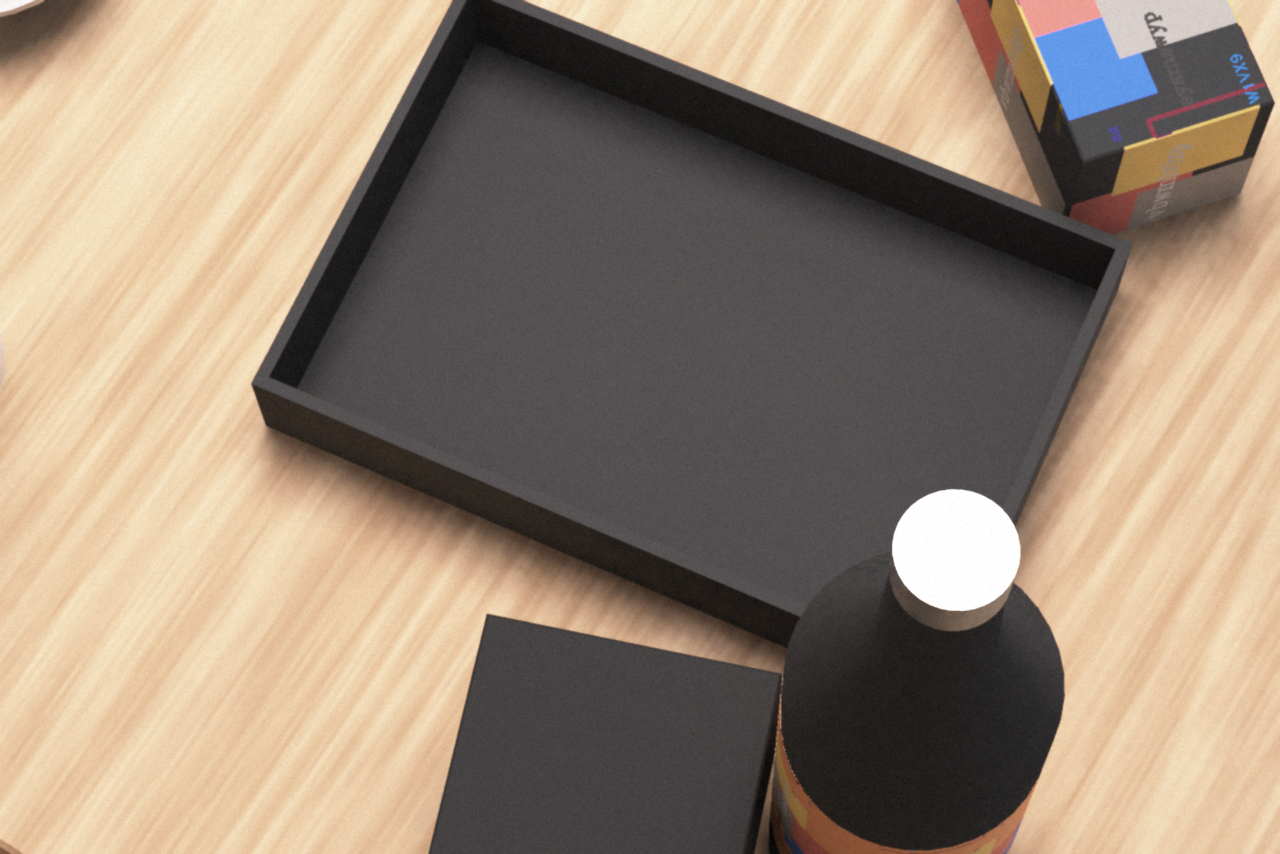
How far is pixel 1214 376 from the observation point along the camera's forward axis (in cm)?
110.8

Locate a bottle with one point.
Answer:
[918,695]

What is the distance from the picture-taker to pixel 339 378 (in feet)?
3.639

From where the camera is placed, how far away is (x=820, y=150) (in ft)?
3.646

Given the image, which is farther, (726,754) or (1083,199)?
(1083,199)

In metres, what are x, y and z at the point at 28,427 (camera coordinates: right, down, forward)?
(-0.208, 0.000, 1.108)

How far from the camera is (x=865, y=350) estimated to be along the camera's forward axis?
1.110 metres

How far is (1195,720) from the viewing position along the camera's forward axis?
1.066 metres

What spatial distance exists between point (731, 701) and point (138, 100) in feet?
1.100

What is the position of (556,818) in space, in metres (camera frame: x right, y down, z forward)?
(-0.025, 0.116, 0.961)

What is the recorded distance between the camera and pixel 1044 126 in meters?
1.091

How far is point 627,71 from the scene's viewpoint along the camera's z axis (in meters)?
1.121

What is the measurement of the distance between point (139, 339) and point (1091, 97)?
333 mm

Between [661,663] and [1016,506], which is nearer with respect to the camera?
[661,663]

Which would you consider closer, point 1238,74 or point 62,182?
point 1238,74

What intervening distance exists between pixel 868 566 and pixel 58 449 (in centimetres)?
34.5

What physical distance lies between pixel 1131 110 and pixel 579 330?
0.201 meters

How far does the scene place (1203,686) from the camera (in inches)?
42.12
